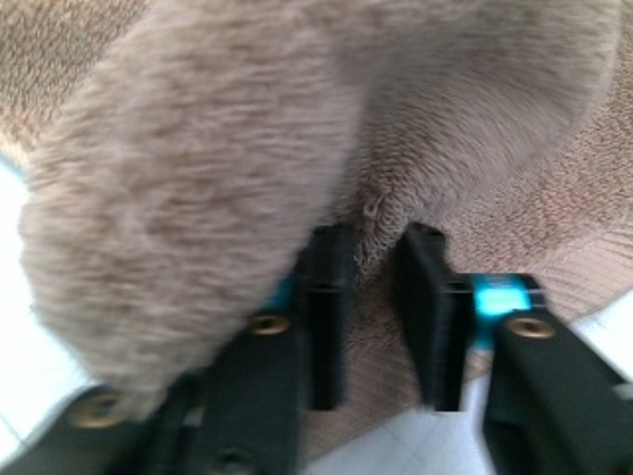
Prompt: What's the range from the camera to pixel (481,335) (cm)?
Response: 7.5 cm

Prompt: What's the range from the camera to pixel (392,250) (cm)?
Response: 9.7 cm

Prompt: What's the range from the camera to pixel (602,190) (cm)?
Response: 11.0 cm

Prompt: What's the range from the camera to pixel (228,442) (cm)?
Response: 5.2 cm

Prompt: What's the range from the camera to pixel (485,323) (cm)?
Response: 7.4 cm

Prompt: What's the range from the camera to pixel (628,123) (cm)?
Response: 12.1 cm

